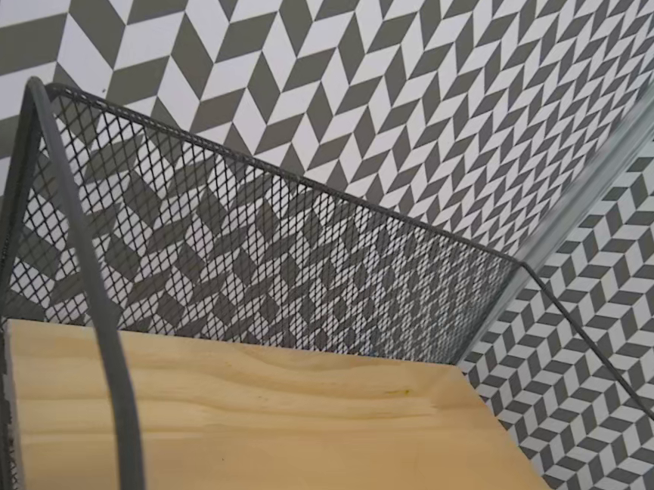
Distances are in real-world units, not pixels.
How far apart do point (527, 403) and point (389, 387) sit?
547 mm

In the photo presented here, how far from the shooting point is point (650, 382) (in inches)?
25.71

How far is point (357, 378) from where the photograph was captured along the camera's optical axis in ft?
0.97

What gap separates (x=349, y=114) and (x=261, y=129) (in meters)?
0.07

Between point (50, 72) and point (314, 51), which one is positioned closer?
point (50, 72)

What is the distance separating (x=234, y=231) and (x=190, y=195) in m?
0.04

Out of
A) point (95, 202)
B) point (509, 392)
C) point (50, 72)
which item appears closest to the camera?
point (50, 72)

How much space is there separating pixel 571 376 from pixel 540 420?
0.08 metres

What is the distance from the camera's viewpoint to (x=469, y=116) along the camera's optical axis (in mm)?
473

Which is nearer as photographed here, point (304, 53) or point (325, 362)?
point (325, 362)

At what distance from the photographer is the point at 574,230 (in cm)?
72.1

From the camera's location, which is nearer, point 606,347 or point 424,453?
point 424,453

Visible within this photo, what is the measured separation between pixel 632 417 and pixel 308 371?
58.5 centimetres

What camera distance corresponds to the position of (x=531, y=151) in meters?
0.58

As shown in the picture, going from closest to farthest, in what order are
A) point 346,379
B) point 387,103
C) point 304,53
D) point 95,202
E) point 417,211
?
1. point 95,202
2. point 346,379
3. point 304,53
4. point 387,103
5. point 417,211

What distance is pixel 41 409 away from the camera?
0.15m

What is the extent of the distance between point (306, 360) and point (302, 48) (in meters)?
0.17

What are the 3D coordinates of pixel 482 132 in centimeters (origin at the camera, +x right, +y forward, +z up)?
(14.2, 50.2, 9.2)

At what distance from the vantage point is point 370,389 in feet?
0.95

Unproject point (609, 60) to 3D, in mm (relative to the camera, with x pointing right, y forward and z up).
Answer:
(274, 556, 165)

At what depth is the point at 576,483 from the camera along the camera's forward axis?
2.311 feet

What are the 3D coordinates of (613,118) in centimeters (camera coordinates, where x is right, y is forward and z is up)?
(33.1, 65.0, 13.1)

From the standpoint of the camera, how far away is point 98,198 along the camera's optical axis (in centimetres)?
26.0
